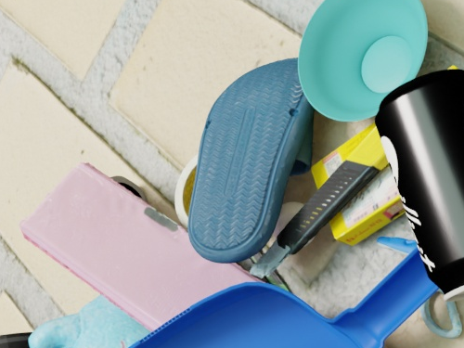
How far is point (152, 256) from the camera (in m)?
0.74
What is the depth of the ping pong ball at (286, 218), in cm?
72.7
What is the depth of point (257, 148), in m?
0.70
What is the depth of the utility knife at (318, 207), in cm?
68.3
